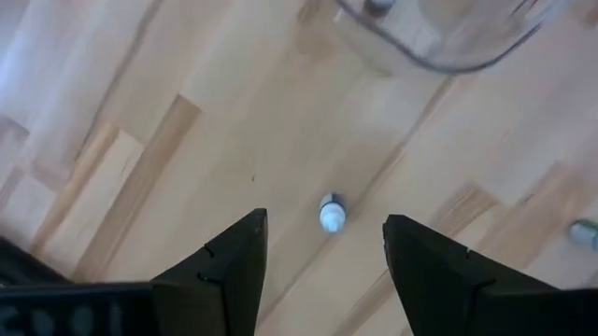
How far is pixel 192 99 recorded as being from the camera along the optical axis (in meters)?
0.23

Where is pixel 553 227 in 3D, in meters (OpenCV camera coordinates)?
(0.196, 0.044, 0.233)

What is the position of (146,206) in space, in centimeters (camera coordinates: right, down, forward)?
(-13.0, 3.0, 25.2)

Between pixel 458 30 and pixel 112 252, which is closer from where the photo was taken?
pixel 458 30

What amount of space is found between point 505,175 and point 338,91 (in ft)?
0.47

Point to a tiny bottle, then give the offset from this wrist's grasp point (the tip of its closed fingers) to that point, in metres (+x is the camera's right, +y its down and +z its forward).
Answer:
(333, 212), offset (0.013, 0.011, 0.109)

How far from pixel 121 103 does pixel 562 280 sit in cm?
37.9

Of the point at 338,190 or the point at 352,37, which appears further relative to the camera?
the point at 338,190

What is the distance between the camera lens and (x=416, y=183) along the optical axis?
23.3 cm

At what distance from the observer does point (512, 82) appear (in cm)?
21.5

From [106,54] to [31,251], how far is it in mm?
188

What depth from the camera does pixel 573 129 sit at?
21.8 centimetres

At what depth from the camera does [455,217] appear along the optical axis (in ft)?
0.77

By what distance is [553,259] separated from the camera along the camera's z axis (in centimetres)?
23.8

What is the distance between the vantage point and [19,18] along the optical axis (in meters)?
0.23

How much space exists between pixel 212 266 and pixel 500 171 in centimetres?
23.6

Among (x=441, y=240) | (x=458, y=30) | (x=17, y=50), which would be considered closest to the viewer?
(x=441, y=240)

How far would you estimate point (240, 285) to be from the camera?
71 mm
